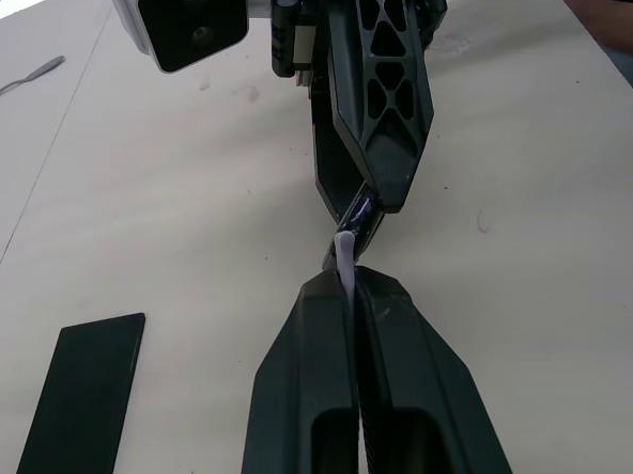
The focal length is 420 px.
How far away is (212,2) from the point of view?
0.142 meters

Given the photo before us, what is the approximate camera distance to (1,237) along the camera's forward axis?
323mm

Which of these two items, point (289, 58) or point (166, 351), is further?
point (166, 351)

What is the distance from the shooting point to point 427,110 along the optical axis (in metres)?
0.114

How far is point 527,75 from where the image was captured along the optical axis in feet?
0.781

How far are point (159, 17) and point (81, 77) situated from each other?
1.269 feet

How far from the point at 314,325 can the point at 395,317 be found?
0.55 inches

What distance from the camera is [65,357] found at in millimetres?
228

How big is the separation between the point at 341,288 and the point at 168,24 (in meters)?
0.113

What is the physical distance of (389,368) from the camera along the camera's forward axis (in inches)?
2.49

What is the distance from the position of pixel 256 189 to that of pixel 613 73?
20.5cm

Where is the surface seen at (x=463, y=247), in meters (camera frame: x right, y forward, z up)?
(0.066, 0.188, -0.005)

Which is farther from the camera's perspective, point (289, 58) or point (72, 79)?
point (72, 79)

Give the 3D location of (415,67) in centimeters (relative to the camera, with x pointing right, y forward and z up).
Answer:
(2.7, 11.3, 4.6)

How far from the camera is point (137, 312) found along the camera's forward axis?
23.3cm

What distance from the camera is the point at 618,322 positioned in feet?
0.498

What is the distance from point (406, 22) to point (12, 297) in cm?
29.8

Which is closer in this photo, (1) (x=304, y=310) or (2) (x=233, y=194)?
(1) (x=304, y=310)

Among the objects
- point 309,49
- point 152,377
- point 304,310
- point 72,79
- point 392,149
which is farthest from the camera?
point 72,79

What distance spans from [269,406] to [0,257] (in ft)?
1.104

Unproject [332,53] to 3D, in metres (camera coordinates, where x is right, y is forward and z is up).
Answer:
(0.004, 0.118, 0.051)

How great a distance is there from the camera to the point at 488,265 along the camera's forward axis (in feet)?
0.590

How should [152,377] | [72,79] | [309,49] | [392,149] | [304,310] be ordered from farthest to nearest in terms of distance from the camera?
[72,79]
[152,377]
[309,49]
[392,149]
[304,310]
